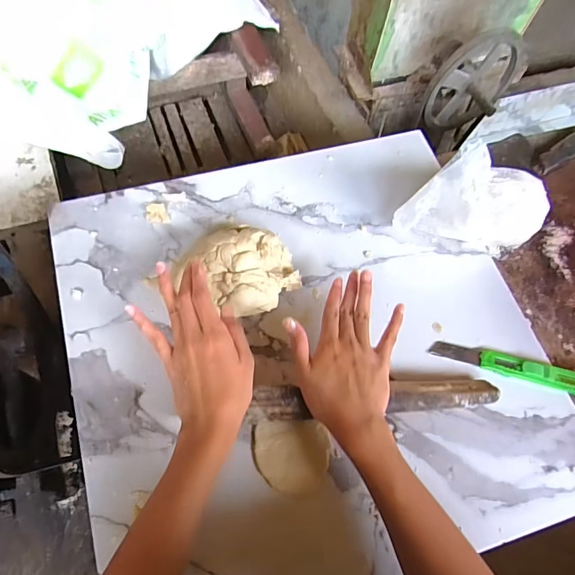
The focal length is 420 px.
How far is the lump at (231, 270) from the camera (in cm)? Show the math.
Edges: (173, 275), (300, 275)
True size ~ 13.7 cm
Size in the image = 300 - 173 = 127 px
Distance = focal length * true size / size in the image = 420 * 13.7 / 127 = 45.3 cm
